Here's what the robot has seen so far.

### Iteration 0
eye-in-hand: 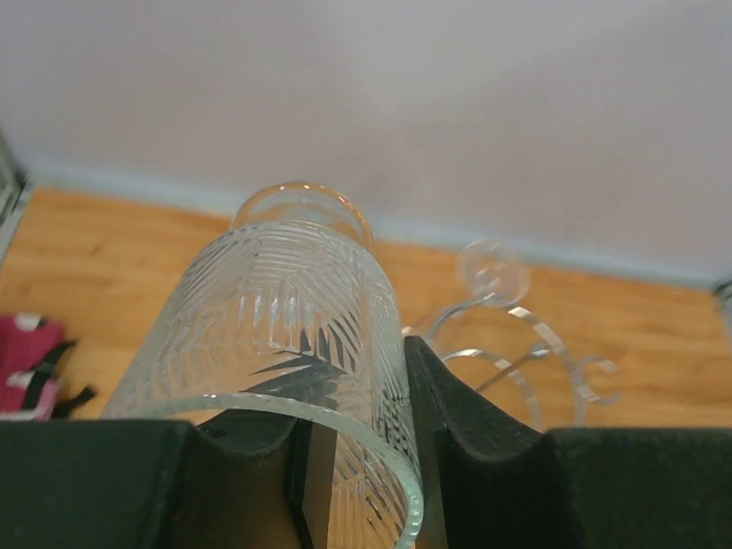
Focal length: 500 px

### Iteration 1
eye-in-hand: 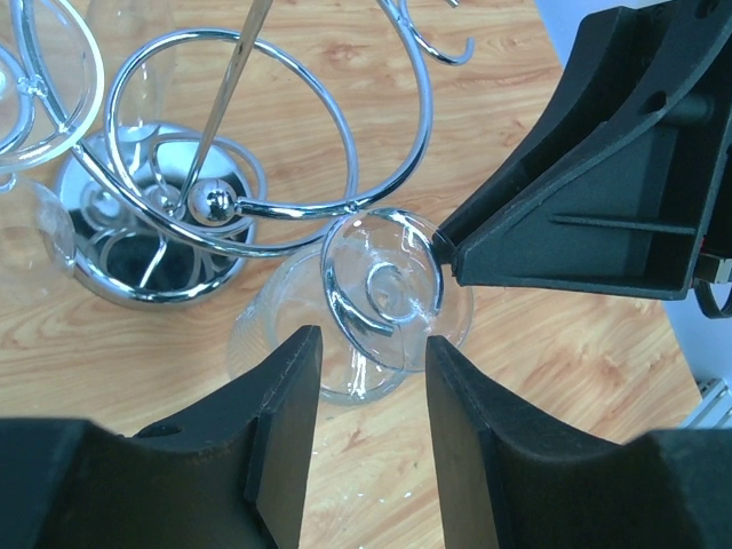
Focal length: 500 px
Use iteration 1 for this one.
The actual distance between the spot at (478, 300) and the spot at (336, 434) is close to 207 mm.
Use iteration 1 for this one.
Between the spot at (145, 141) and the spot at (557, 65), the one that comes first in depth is the spot at (145, 141).
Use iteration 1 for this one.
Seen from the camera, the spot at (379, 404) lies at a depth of 434 mm.
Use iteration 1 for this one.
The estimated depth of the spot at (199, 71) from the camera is 425 mm.
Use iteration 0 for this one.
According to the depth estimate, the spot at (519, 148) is 634 mm from the camera.
